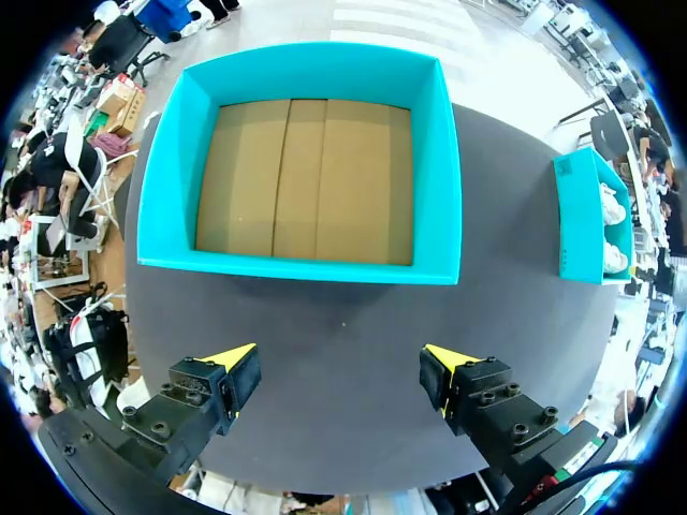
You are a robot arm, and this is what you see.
Input: Where along the depth axis is the spot at (334, 264), counting from the camera?
A. 7.5 in
B. 28.2 in
C. 18.2 in
D. 11.7 in
Output: D. 11.7 in
Input: The spot at (321, 120) or the spot at (451, 405): which one is nearer the camera?
A. the spot at (321, 120)
B. the spot at (451, 405)
Output: B. the spot at (451, 405)
Input: What's the depth to the spot at (335, 220)?
A. 28.0 in
B. 13.1 in
C. 6.2 in
D. 59.7 in
Output: B. 13.1 in
Input: What's the camera's distance to the spot at (479, 128)?
A. 62.4 in
B. 28.6 in
C. 136.0 in
D. 13.1 in
Output: D. 13.1 in
